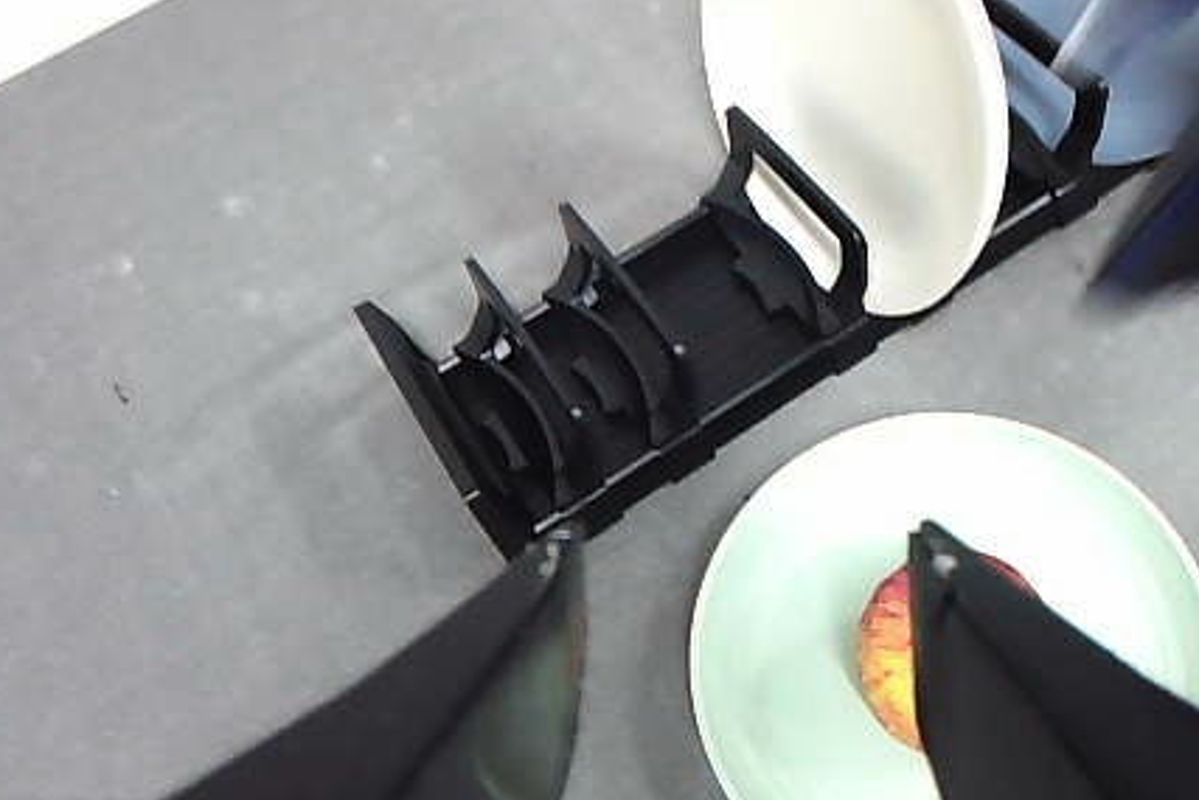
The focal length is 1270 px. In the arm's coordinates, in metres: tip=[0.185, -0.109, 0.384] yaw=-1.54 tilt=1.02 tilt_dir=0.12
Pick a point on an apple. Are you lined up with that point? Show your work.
Apple: pixel (891, 655)
Where the gripper would land, going straight down: below the picture
Gap right in the picture ≈ 0.005 m
Gap up in the picture ≈ 0.122 m
Picture right, in the arm's axes = (cos(yaw), sin(yaw)) = (cos(-1.54), sin(-1.54)) = (0.031, -1.000)
Picture up, in the arm's axes = (-sin(yaw), cos(yaw)) = (1.000, 0.031)
Move = gap right × picture right + gap up × picture up = 0.005 × (0.031, -1.000) + 0.122 × (1.000, 0.031) = (0.122, -0.001) m
Goal = tip + move = (0.185, -0.109) + (0.122, -0.001) = (0.307, -0.110) m
Length of the move = √(0.122² + (-0.001)²) = 0.122 m
Lined up (within 0.02 m)? 0.122 ≥ 0.02, so no
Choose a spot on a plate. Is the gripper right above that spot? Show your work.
Plate: pixel (1093, 562)
Where the gripper would land, going straight down: below the picture
Gap right in the picture ≈ 0.089 m
Gap up in the picture ≈ 0.177 m
Picture right, in the arm's axes = (cos(yaw), sin(yaw)) = (cos(-1.54), sin(-1.54)) = (0.031, -1.000)
Picture up, in the arm's axes = (-sin(yaw), cos(yaw)) = (1.000, 0.031)
Move = gap right × picture right + gap up × picture up = 0.089 × (0.031, -1.000) + 0.177 × (1.000, 0.031) = (0.180, -0.084) m
Goal = tip + move = (0.185, -0.109) + (0.180, -0.084) = (0.365, -0.193) m
Length of the move = √(0.180² + (-0.084)²) = 0.199 m
Lined up (within 0.02 m)? 0.199 ≥ 0.02, so no
